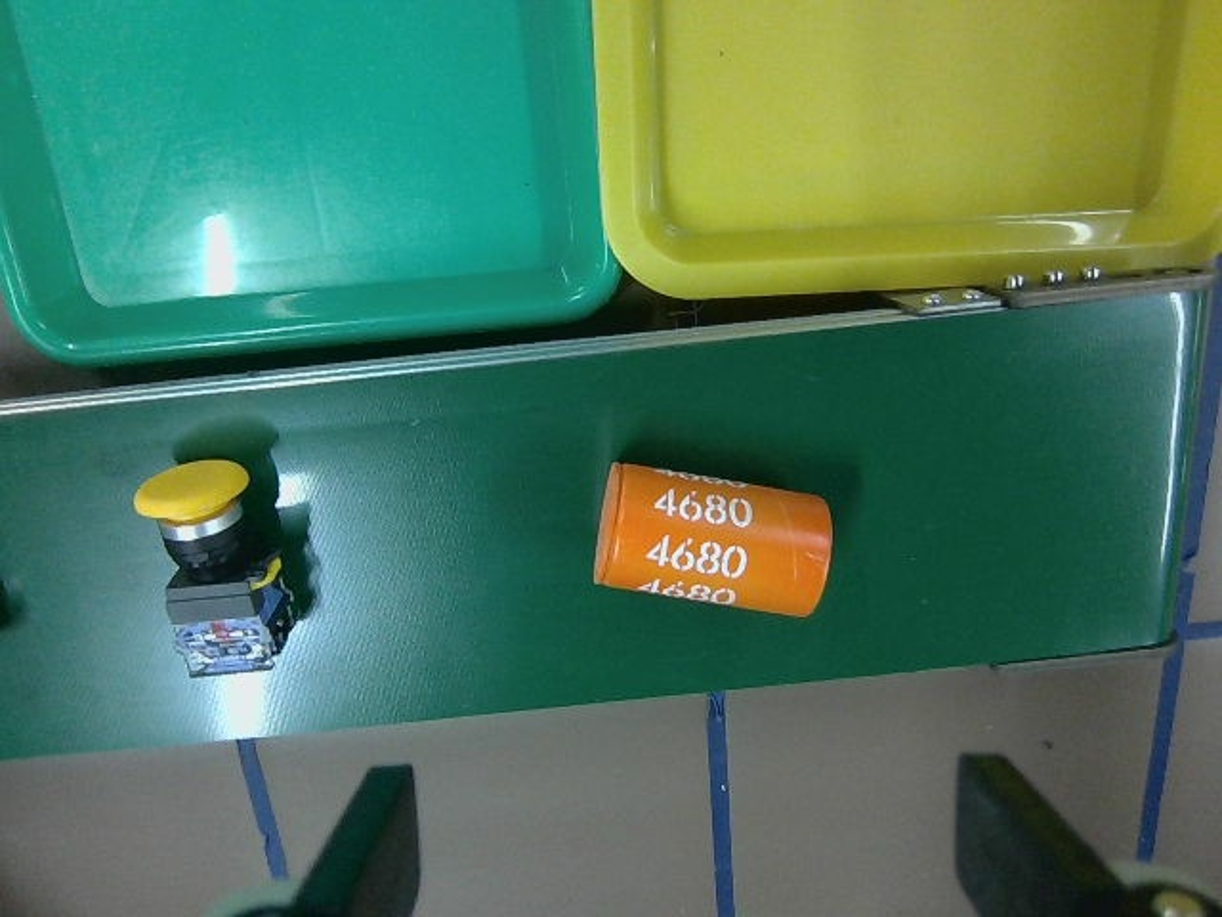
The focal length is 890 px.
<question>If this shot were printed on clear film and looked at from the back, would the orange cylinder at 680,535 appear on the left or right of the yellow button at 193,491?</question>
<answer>left</answer>
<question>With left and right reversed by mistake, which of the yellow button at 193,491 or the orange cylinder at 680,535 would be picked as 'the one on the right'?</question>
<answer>the yellow button</answer>
